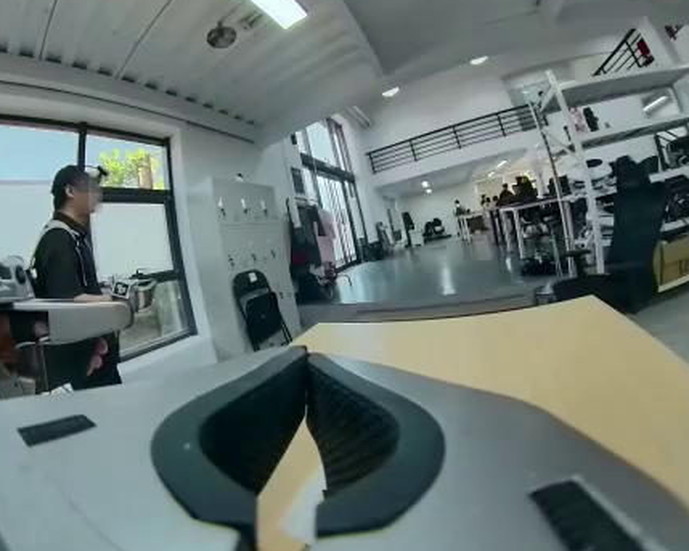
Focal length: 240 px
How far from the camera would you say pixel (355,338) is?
0.81 metres
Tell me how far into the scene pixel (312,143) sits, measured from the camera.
4.17 metres
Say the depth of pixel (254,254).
2.13 metres
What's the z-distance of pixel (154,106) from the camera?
1.47 metres
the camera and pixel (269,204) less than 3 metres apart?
yes
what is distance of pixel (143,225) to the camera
1.78 metres
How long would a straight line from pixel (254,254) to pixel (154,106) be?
1.72 metres
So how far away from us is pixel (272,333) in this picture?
2.09 metres
